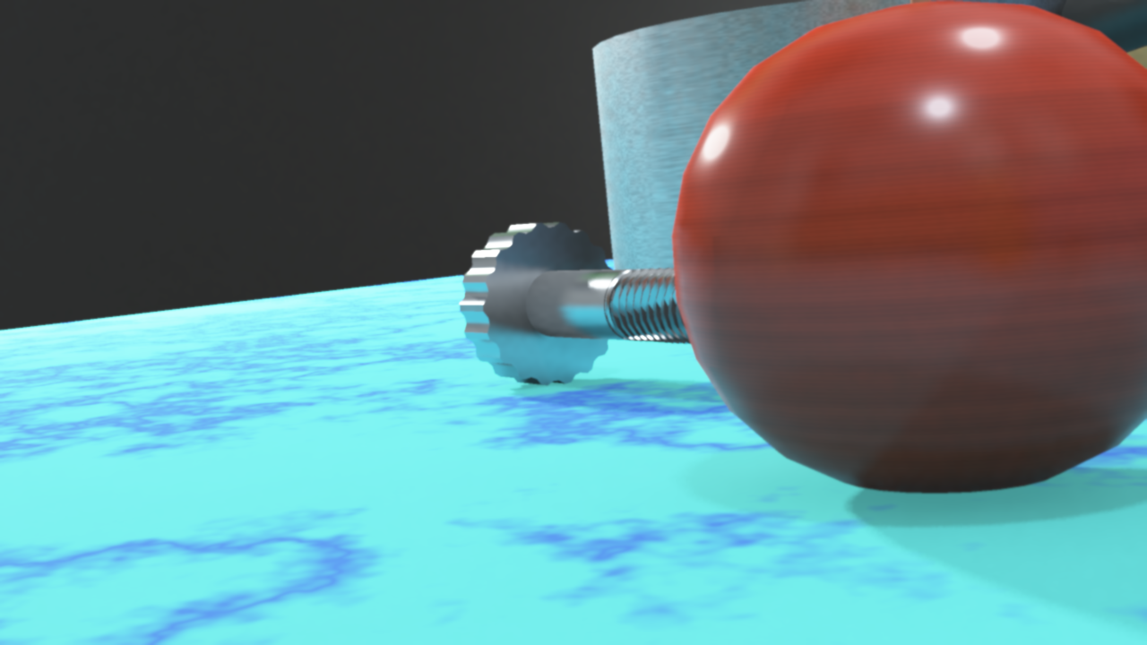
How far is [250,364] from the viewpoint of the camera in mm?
454

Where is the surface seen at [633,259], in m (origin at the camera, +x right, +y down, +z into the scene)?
(0.019, -0.020, 0.455)

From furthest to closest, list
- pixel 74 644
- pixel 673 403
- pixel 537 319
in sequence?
pixel 537 319 > pixel 673 403 > pixel 74 644

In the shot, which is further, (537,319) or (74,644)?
(537,319)

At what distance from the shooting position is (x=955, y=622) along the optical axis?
127 mm

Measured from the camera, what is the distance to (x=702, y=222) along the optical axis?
6.78 inches

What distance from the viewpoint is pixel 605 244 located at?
126.18 inches

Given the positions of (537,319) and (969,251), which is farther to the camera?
(537,319)

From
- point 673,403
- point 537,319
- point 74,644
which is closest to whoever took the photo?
point 74,644

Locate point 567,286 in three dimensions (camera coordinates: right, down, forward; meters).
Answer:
(-0.001, -0.008, 0.316)

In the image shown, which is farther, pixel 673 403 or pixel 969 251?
pixel 673 403

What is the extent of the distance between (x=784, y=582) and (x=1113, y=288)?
48mm

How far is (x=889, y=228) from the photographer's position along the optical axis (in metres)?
0.15

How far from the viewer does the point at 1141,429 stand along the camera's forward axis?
218 mm

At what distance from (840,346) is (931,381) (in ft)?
0.03

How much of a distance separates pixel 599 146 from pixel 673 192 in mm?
2780

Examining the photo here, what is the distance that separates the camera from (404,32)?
3.31m

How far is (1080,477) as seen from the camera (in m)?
0.19

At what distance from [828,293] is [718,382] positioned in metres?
0.03

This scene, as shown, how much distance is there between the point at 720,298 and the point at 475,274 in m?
0.16

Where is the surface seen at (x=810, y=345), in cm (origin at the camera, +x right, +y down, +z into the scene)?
(2.7, 0.3, 16.0)

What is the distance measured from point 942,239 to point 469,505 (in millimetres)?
78

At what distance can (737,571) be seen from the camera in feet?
0.49
